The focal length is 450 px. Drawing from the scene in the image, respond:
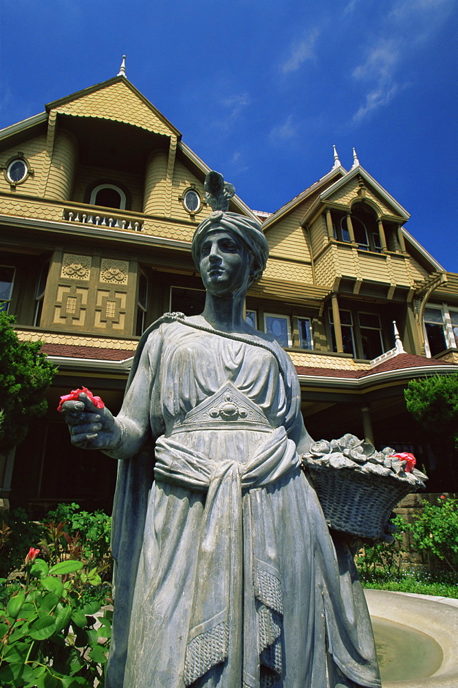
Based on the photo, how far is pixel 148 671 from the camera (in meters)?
1.43

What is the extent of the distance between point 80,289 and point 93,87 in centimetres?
712

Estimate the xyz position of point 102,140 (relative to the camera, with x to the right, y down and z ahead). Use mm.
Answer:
(-4191, -6735, 14984)

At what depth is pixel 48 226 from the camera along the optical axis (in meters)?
12.8

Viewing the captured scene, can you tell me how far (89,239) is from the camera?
43.0 feet

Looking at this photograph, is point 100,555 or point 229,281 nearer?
point 229,281

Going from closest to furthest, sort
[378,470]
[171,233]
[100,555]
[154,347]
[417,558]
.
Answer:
[378,470]
[154,347]
[100,555]
[417,558]
[171,233]

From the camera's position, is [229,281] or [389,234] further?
[389,234]

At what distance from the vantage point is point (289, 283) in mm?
16016

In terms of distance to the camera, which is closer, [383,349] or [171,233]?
[171,233]

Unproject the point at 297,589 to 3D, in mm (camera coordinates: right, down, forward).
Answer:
(242, 866, 1602)

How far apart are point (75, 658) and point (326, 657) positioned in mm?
1584

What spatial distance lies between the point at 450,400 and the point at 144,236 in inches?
361

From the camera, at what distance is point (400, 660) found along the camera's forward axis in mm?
4109

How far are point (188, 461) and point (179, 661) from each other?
2.03 feet

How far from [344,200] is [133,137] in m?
8.23

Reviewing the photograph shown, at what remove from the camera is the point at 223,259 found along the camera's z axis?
7.26 feet

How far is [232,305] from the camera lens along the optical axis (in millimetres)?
2322

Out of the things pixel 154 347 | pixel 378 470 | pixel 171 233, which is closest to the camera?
pixel 378 470

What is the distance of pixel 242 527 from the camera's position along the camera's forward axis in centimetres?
158

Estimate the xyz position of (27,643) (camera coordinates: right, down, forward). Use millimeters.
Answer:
(-1027, 1524, 2309)

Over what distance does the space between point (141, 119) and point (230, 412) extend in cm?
1537

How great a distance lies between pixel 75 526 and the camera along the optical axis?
740 centimetres
